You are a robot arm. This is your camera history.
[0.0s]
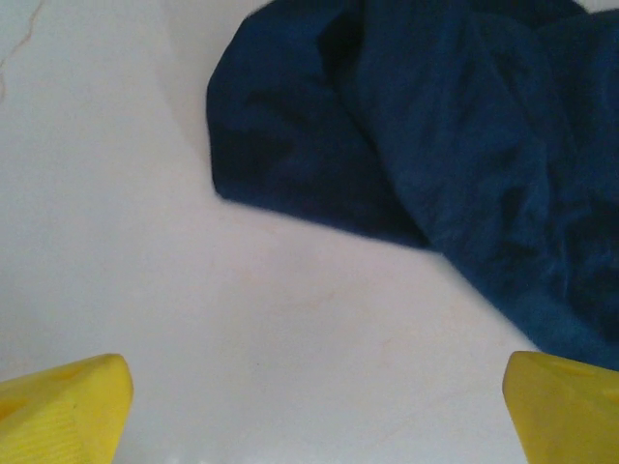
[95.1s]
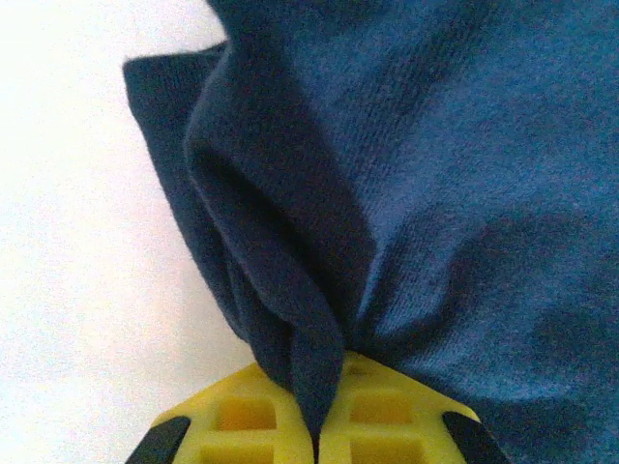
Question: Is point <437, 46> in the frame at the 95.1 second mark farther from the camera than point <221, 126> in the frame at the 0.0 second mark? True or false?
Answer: false

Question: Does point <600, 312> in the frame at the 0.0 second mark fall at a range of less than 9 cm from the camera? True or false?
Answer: false

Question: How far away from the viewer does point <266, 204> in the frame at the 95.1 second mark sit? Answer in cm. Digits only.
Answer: 7.9

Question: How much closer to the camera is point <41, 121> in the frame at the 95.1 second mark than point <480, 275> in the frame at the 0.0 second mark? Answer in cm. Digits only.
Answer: 12.7

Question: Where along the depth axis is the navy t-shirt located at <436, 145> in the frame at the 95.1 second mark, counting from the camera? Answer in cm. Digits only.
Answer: 8.0

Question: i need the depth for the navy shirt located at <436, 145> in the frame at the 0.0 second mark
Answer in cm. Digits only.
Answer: 19.5

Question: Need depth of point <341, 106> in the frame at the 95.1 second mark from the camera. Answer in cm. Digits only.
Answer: 7.4

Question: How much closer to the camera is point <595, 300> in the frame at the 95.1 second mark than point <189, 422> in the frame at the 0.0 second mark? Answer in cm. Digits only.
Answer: 12.7

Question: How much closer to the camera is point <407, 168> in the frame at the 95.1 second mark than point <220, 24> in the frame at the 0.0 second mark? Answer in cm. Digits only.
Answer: 15.2

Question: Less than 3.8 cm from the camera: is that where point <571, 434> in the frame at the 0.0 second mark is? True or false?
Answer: false

